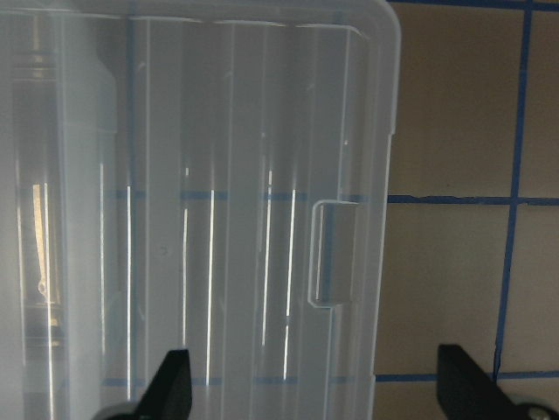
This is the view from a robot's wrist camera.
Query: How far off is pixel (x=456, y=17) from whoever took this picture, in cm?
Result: Somewhere near 48.7 centimeters.
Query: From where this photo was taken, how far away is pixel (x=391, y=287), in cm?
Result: Maybe 52.6 centimeters.
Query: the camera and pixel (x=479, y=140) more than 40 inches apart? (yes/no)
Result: No.
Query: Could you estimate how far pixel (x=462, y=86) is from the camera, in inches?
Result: Around 19.6 inches.
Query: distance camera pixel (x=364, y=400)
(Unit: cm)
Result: It's roughly 35.1 centimeters from the lens.
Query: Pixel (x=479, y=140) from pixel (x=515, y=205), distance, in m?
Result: That's roughly 0.098 meters.
